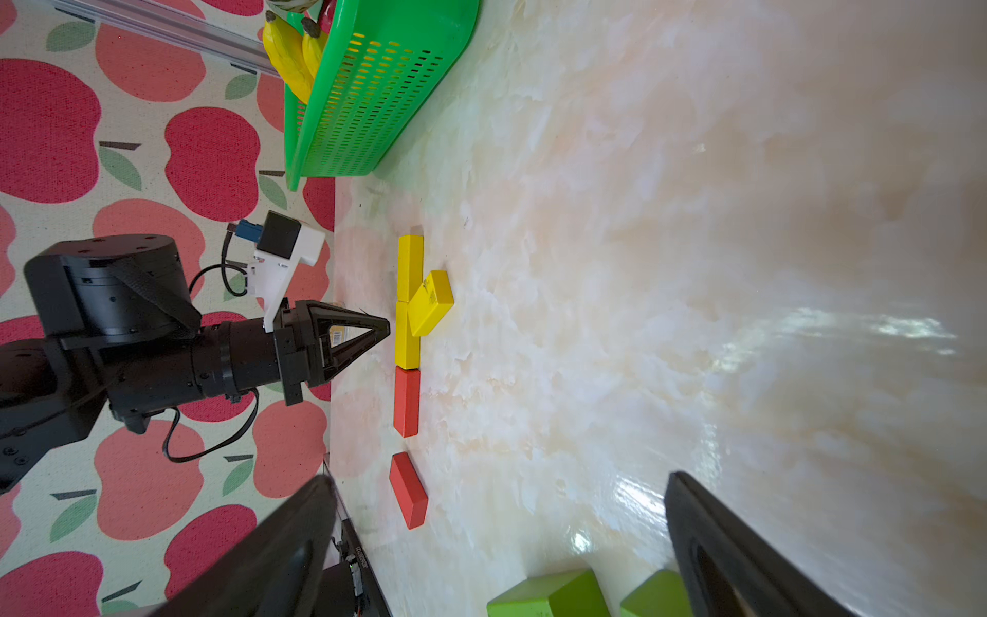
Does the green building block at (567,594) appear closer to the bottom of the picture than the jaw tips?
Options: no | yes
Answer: yes
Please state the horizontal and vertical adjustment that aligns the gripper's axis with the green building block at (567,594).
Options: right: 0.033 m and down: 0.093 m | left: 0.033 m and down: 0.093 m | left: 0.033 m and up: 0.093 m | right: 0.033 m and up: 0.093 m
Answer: right: 0.033 m and down: 0.093 m
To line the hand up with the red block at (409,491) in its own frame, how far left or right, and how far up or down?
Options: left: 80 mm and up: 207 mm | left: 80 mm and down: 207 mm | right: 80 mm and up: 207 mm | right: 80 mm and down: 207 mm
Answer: left: 80 mm and down: 207 mm
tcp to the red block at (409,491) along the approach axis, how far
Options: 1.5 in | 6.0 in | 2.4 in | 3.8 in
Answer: 6.0 in
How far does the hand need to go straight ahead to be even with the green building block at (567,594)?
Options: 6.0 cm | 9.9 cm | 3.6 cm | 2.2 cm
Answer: 2.2 cm
